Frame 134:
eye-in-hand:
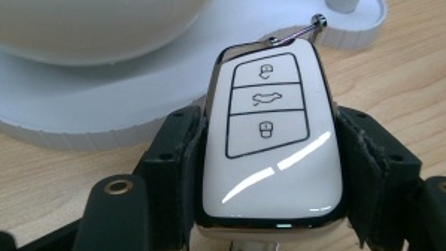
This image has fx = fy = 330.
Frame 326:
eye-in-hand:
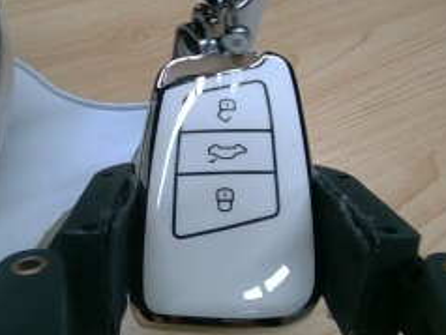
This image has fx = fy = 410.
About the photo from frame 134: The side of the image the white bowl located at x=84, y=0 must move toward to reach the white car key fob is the right.
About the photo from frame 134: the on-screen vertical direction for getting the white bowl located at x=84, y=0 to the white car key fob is down
